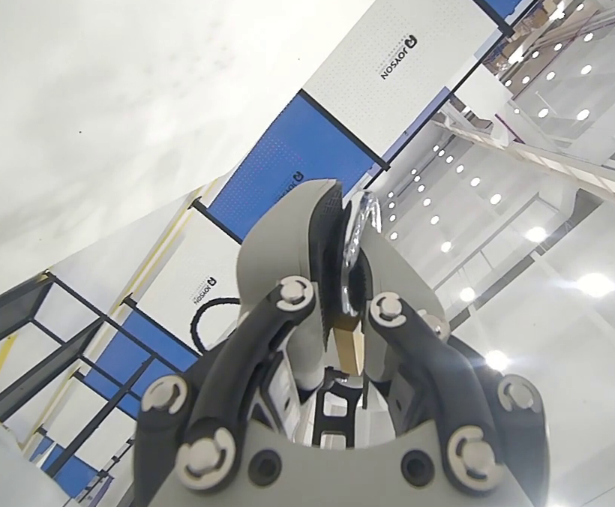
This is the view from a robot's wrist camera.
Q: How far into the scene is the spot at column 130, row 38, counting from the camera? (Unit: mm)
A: 193 mm
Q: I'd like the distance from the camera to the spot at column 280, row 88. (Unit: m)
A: 0.531 m
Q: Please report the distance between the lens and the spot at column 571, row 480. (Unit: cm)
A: 644.2 cm
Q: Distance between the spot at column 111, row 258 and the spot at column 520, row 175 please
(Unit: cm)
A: 1007.1 cm
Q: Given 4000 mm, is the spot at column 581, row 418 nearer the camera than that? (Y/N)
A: N
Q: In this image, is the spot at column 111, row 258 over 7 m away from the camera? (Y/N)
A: N
